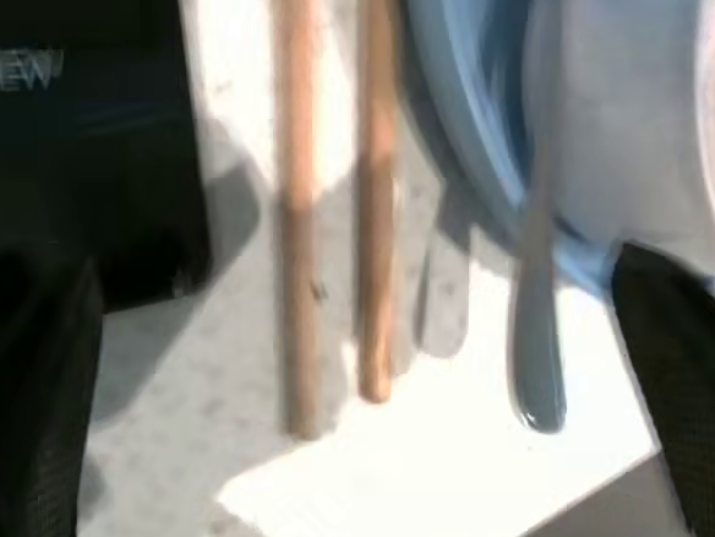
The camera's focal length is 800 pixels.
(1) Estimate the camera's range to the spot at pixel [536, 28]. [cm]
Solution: Around 19.5 cm.
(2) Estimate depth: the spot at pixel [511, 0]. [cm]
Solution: Around 19.8 cm.
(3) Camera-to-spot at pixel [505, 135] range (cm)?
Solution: Around 19.6 cm.
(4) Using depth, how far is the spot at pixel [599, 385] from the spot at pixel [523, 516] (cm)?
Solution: Around 4.7 cm.
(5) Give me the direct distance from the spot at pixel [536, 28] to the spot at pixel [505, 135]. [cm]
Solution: Around 2.5 cm.
